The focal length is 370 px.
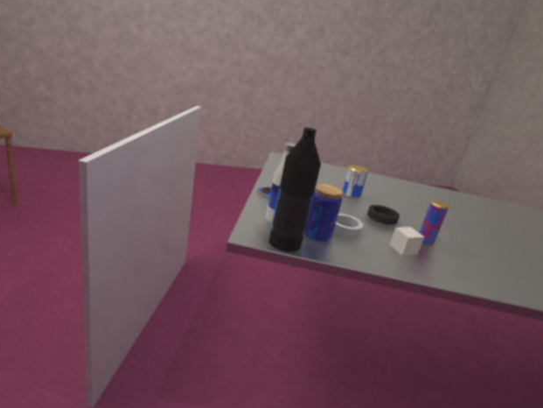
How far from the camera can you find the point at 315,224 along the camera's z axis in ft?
3.35

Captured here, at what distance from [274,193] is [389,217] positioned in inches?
16.63

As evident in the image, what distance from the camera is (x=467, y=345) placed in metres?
1.86

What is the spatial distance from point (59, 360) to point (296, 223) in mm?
1098

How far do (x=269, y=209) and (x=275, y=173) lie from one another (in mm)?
110

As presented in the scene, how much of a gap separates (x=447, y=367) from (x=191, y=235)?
158.1 cm

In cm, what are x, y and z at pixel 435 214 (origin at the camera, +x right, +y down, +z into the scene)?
(49.0, 3.0, 109.5)

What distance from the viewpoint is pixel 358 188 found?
138.0cm

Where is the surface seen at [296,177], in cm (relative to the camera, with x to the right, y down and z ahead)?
(6.1, -6.3, 87.4)

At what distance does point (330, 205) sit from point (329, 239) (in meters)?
0.11

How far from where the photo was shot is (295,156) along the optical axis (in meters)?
0.87

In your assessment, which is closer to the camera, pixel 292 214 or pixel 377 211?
pixel 292 214

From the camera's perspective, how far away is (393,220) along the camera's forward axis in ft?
4.03

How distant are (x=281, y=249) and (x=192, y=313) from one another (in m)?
0.95

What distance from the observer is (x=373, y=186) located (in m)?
1.58

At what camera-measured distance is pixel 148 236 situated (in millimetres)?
1421

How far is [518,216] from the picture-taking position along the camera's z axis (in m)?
1.56

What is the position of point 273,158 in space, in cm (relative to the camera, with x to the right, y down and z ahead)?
(1.0, -20.8, 169.0)

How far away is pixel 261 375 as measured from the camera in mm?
1479
